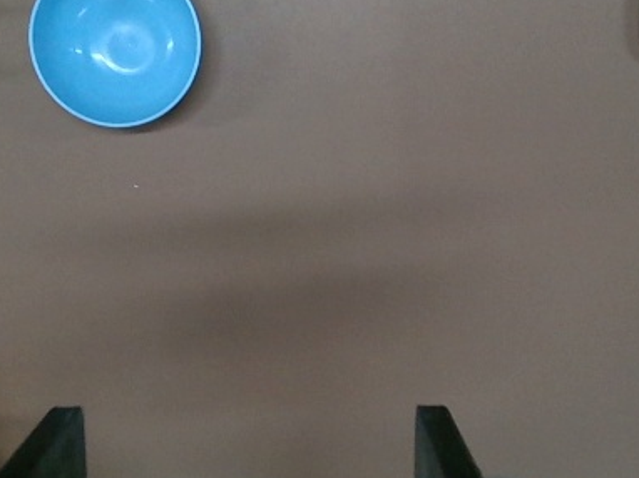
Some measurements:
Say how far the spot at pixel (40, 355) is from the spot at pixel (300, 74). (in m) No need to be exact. Close to 0.35 m.
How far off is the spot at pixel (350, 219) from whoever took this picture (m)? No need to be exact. The camera is 0.59 m from the spot at pixel (350, 219).
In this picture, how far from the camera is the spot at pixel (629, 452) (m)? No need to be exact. I'd say 0.66 m.
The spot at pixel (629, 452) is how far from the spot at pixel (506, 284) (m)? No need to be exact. They're about 0.22 m apart.
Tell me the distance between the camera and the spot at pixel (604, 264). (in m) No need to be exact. The spot at pixel (604, 264) sits about 0.61 m away.
